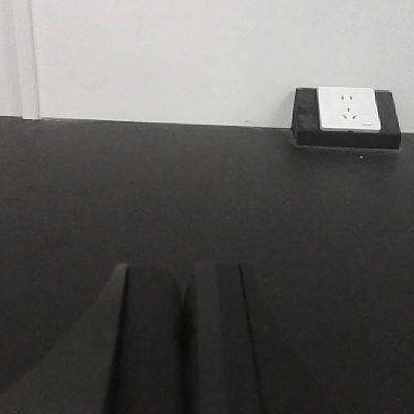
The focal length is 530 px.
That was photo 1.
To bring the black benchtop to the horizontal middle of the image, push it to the left.
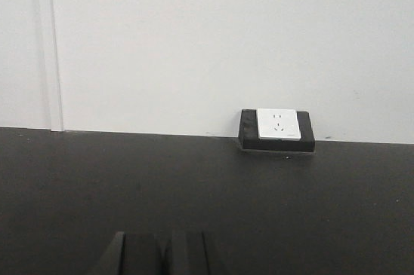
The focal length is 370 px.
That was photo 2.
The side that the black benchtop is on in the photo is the left.
